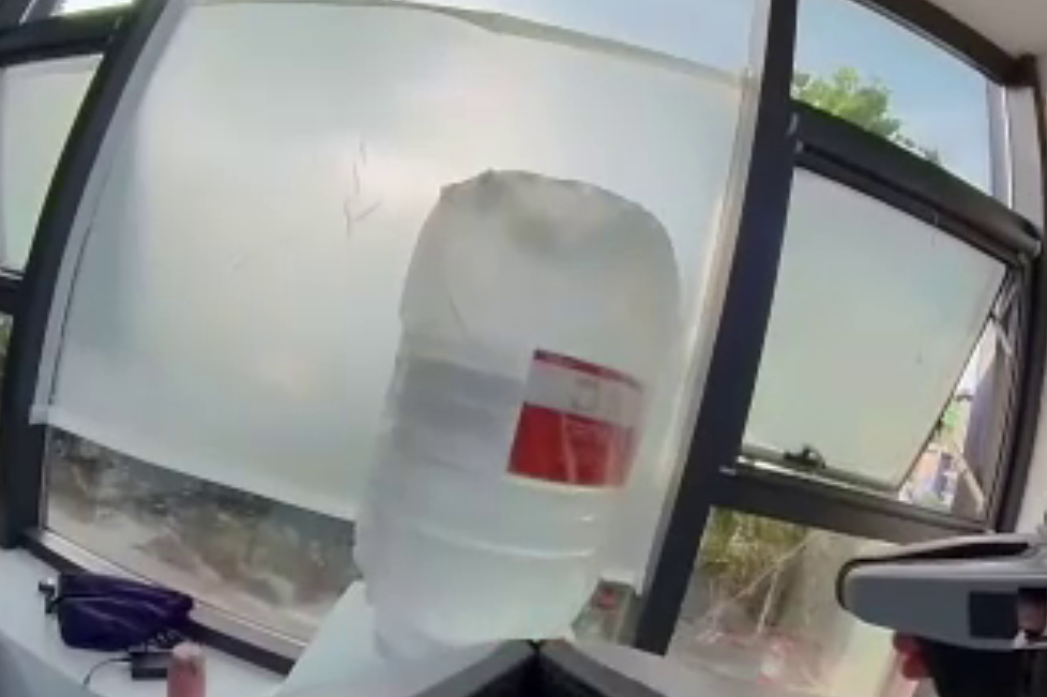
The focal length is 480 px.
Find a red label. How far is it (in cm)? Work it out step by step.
Pixel: (576, 428)
Edges: (564, 483), (593, 364)
Span in pixels = √((593 - 564)² + (483 - 364)²) = 122 px
Physical span ≈ 9.9 cm
Distance from the camera = focal length · physical span / span in pixels = 480 · 9.9 / 122 = 39.0 cm
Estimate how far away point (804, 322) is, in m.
1.064
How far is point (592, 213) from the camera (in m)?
0.392
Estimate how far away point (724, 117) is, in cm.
104.1
